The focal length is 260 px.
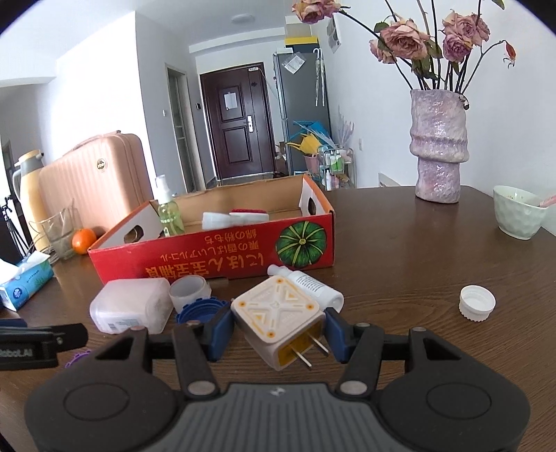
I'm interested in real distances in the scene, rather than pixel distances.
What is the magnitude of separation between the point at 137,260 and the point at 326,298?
233mm

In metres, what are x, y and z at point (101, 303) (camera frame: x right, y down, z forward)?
(-0.191, 0.055, 0.227)

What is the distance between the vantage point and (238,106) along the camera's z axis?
4.106 meters

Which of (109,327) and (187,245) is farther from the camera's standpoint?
(187,245)

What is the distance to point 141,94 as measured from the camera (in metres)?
2.108

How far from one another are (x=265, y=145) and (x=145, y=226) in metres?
4.428

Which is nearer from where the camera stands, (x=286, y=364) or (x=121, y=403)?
(x=121, y=403)

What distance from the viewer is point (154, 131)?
2491 mm

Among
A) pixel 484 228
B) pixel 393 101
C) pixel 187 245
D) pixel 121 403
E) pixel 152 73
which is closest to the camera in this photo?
pixel 121 403

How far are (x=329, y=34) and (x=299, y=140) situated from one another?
1239 millimetres

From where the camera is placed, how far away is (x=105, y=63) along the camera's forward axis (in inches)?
72.42

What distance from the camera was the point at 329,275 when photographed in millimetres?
298

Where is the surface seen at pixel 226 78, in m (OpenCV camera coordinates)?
(-0.947, -3.110, 3.823)

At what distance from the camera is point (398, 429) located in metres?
0.040

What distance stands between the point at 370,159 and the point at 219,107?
364.3 cm

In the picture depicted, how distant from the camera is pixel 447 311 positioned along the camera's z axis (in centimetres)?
21.3

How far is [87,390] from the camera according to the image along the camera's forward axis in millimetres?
44

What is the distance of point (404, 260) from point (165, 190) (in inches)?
13.50

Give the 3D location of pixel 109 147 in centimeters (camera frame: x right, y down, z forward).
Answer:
(-36.4, -22.3, 43.5)

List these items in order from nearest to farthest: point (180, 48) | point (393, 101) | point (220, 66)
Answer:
point (393, 101), point (180, 48), point (220, 66)

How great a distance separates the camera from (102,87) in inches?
77.95

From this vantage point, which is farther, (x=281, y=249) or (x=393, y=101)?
(x=393, y=101)

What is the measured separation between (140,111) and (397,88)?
250.0cm
